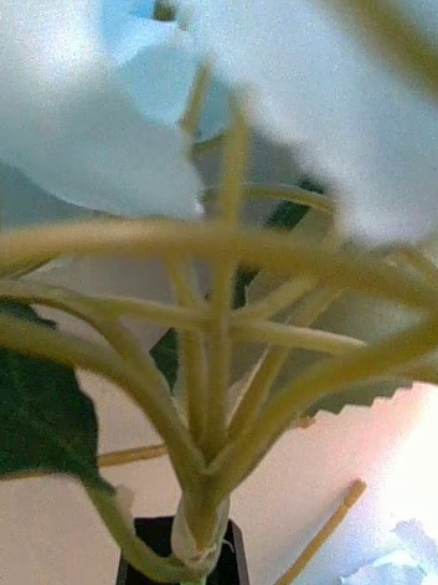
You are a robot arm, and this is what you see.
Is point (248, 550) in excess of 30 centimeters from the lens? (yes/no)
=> No.
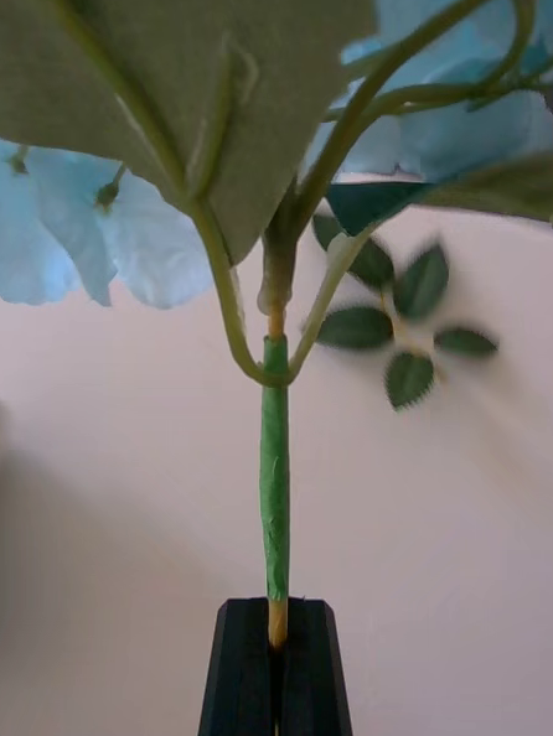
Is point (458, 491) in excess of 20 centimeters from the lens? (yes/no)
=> Yes.
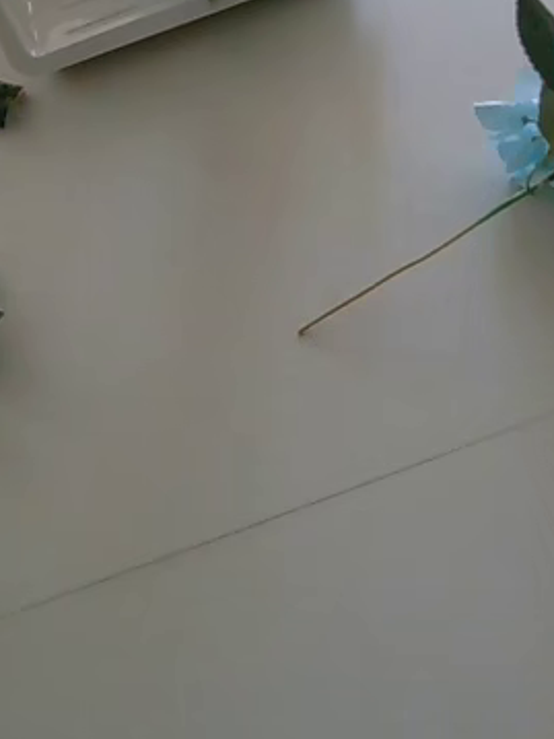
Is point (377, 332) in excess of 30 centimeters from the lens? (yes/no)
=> Yes.
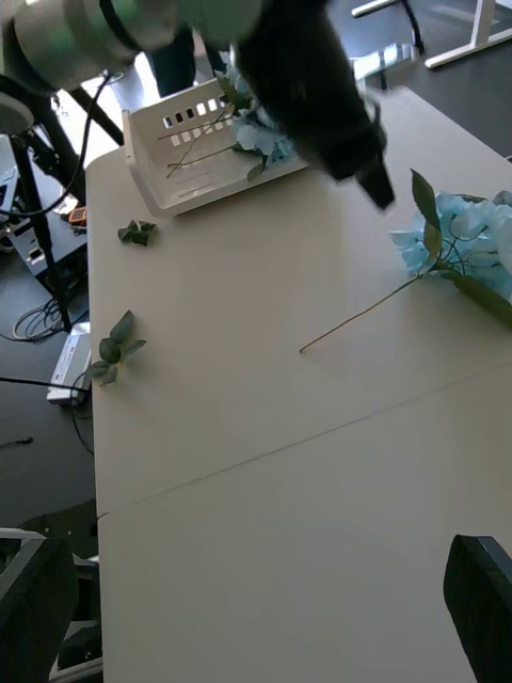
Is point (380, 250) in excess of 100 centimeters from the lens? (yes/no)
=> No.
